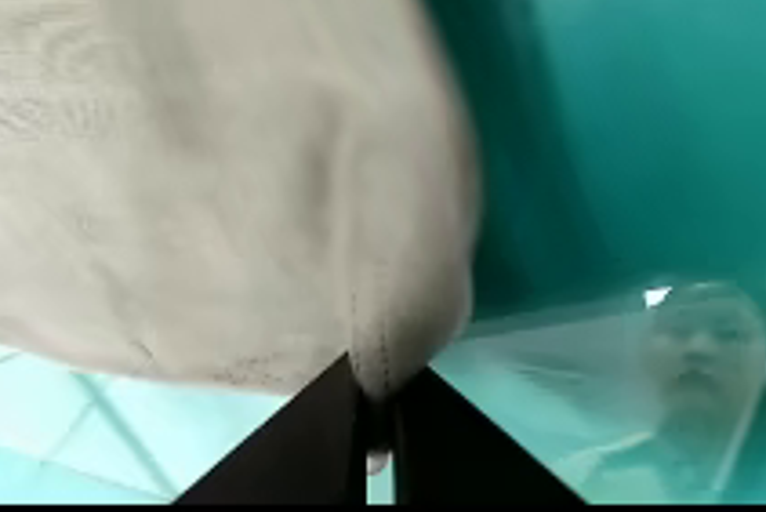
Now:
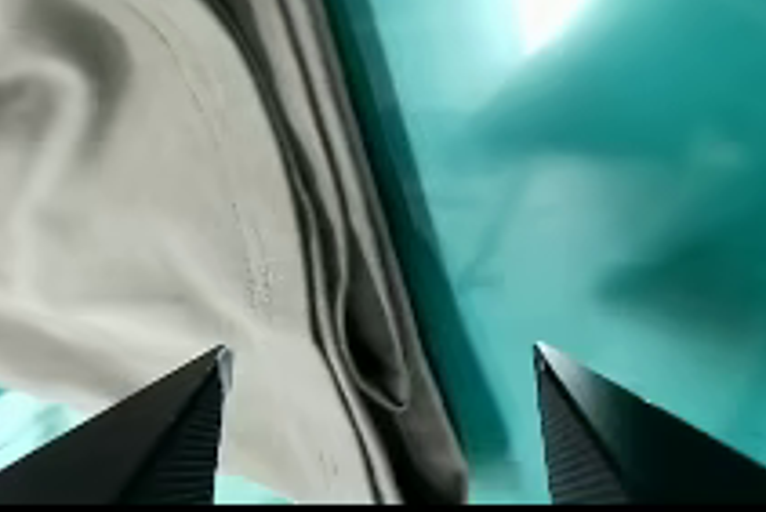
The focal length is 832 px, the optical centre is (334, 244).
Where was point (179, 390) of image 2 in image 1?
on the gripper
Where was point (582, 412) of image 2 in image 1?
on the gripper
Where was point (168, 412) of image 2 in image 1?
on the gripper
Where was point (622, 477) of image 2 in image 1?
on the gripper
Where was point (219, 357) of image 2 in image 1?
on the gripper
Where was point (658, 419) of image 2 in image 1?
on the gripper
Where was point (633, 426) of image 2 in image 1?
on the gripper
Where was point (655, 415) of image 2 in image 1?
on the gripper
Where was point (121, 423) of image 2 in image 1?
on the gripper
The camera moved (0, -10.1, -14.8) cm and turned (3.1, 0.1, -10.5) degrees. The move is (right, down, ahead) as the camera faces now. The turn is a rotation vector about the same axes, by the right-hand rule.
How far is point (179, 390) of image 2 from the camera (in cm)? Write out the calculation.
In image 1: it moves with the camera, so can't triangulate
Depth ≈ 14.0 cm
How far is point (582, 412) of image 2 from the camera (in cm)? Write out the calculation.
In image 1: it moves with the camera, so can't triangulate
Depth ≈ 13.5 cm
